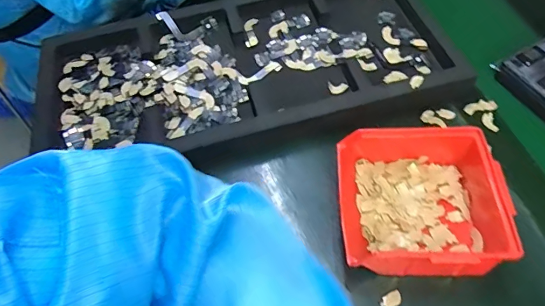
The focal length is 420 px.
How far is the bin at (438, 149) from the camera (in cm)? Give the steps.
Endpoints: (339, 210), (516, 210)
Real size ≈ 16.3 cm
Apparent size = 516 − 339 = 177 px
Depth = focal length × real size / apparent size = 420 × 16.3 / 177 = 38.7 cm
